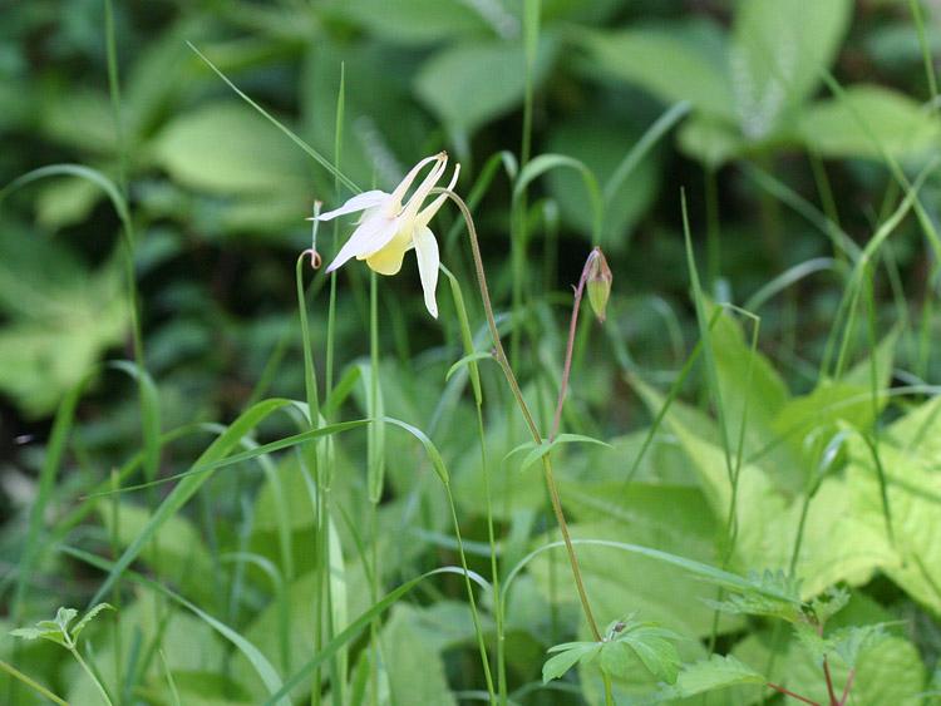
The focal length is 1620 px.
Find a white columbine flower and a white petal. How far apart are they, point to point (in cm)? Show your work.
White columbine flower: at (397, 227), depth ≈ 42.3 cm
White petal: at (428, 266), depth ≈ 42.7 cm
Offset in the image plane ≈ 1.3 cm
Depth offset = 42.7 − 42.3 = 0.4 cm
Total distance = √(offset in the image plane² + depth offset²) = √(1.3² + 0.4²) = 1.4 cm
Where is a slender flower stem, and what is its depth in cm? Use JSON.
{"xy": [525, 408], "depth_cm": 41.9}
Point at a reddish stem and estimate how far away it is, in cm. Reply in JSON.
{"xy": [570, 349], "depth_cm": 43.5}
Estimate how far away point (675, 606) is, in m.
0.582
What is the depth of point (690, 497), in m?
0.625
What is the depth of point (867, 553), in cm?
55.7
